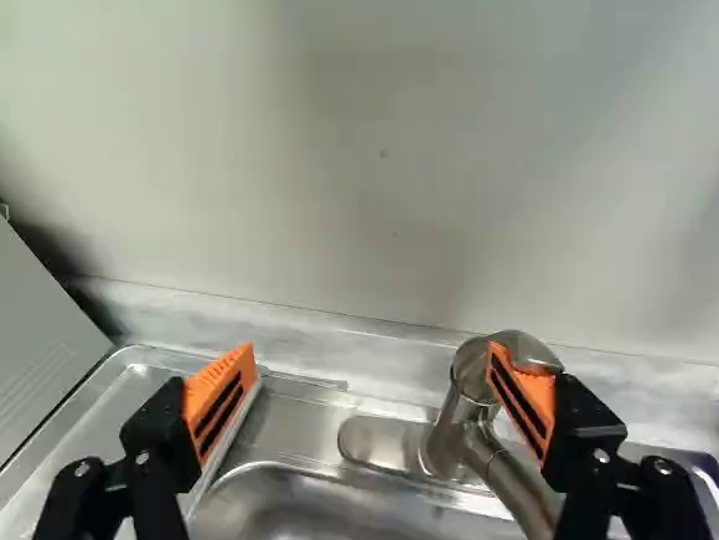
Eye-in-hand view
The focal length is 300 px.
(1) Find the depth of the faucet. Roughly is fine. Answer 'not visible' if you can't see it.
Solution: Looks like 24 centimeters.
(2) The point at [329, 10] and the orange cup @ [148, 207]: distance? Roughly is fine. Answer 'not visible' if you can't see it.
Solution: not visible
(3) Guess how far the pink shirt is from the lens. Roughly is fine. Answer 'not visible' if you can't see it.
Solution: not visible
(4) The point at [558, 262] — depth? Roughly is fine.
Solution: Depth: 27 centimeters.
